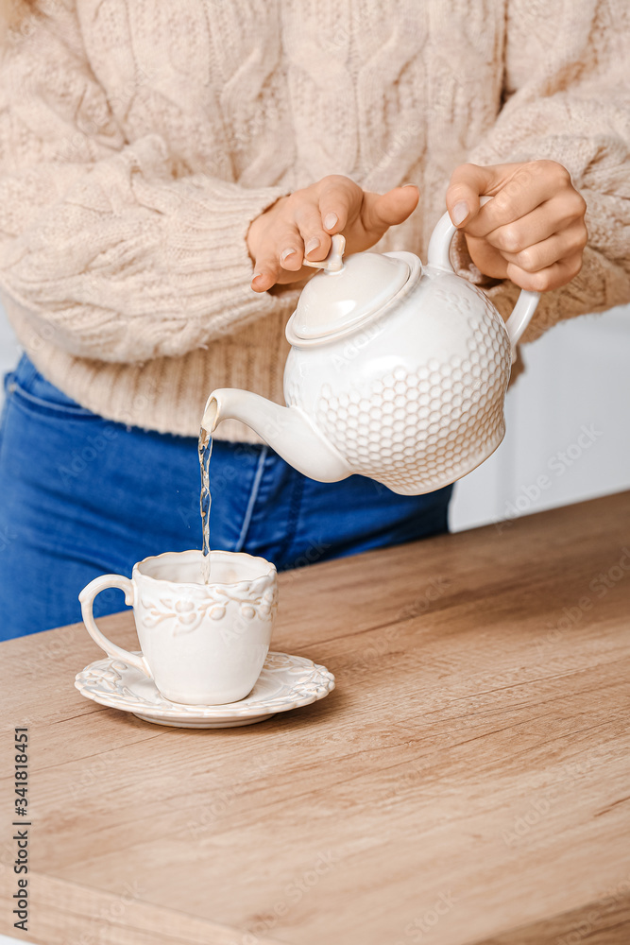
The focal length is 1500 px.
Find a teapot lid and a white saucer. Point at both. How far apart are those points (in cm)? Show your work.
Teapot lid: pixel (347, 295), depth ≈ 91.6 cm
White saucer: pixel (254, 708), depth ≈ 90.3 cm
Difference across the image ≈ 25.6 cm
Depth difference = 91.6 − 90.3 = 1.3 cm
Distance = √(difference across the image² + depth difference²) = √(25.6² + 1.3²) = 25.6 cm
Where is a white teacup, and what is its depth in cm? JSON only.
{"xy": [195, 623], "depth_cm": 90.9}
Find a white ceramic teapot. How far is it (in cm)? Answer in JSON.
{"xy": [387, 372], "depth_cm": 90.4}
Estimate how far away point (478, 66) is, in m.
1.21
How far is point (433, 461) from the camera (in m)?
0.95
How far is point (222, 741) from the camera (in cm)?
90.4
